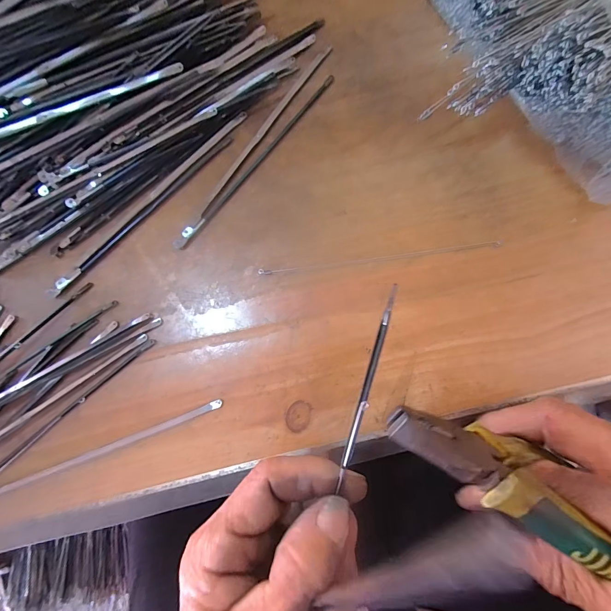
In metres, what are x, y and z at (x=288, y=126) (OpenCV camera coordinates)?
(-0.013, -0.134, 0.258)

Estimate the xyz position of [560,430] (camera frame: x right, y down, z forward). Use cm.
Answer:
(11.6, 5.7, 15.7)

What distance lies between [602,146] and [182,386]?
30.6 centimetres

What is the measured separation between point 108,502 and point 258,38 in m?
0.347

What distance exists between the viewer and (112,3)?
0.748 ft

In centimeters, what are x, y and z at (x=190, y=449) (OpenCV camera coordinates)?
(-7.8, 9.7, 23.2)

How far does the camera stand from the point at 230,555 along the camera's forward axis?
0.141 m

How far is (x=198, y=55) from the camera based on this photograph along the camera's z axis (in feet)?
0.793

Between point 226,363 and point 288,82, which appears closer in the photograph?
point 226,363

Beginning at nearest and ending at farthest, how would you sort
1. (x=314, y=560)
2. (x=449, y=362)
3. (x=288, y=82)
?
1. (x=314, y=560)
2. (x=449, y=362)
3. (x=288, y=82)

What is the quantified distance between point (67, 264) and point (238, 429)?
0.170 metres

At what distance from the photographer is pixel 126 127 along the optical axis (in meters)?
0.237

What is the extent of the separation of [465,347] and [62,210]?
0.296 m

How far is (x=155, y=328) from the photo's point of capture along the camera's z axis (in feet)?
0.787

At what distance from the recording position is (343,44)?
0.265 meters

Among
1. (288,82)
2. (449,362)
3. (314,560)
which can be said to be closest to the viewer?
(314,560)

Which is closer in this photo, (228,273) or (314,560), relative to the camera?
(314,560)

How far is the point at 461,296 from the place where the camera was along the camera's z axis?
0.236 meters

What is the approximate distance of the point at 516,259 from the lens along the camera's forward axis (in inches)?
9.42

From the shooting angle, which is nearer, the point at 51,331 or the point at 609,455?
the point at 609,455

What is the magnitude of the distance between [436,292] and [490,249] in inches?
1.94

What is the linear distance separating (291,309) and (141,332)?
0.105 m

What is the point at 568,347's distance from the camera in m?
0.229
